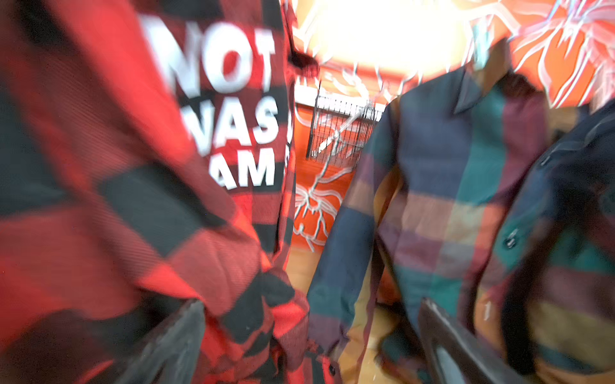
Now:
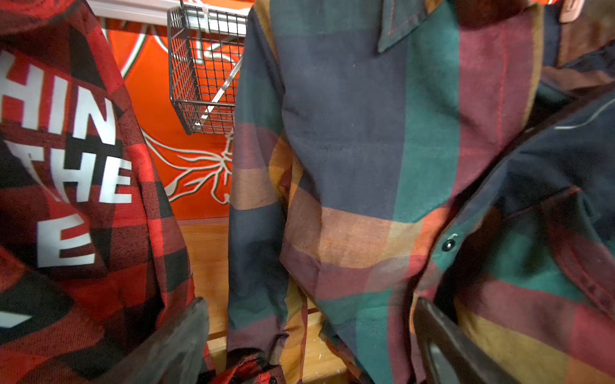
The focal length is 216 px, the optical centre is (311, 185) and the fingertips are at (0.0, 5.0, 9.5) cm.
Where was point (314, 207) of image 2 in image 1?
[403, 194]
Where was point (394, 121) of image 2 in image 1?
[463, 147]
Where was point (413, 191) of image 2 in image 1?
[471, 186]
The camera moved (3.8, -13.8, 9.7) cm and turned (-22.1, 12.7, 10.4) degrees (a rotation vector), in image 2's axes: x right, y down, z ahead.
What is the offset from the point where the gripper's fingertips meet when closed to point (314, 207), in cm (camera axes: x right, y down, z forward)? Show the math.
In image 1: (403, 194)
Lens distortion: small
Without the rotation = (403, 194) rotated by (22.1, -12.7, -10.4) degrees = (347, 97)
Disparity in y = 97 - 207 = -110 px
Pixels from centre = 97 - 185 = -88 px
Depth = (focal length × move down - pixels from centre × move ahead) / disparity = (216 × (-13.8) - (-88) × 9.7) / (-110) = (-2980.8 - (-853.6)) / (-110) = -2127.2 / (-110) = 19.3 cm
Right of the camera = (x - centre x) × depth / focal length = (314 - 311) × 19.3 / 216 = 0.3 cm
Down from the camera = (y - centre y) × depth / focal length = (207 - 185) × 19.3 / 216 = 2.0 cm
Offset = (right, down, depth) - fingertips = (0.3, 2.0, 19.3) - (0.0, 5.0, 9.5) = (0.3, -3.0, 9.8) cm
Between the fingers? no
